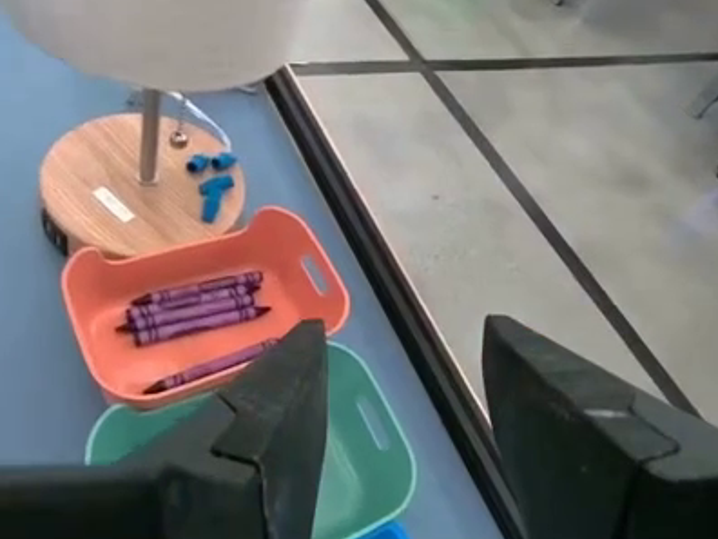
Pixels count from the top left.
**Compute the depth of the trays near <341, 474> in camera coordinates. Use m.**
~0.361 meters

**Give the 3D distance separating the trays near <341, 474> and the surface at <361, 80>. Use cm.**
~195.2 centimeters

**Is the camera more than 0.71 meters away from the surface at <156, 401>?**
No

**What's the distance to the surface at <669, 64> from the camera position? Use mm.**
~3101 millimeters

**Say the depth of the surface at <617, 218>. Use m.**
~2.128 meters

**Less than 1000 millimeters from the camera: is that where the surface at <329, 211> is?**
Yes

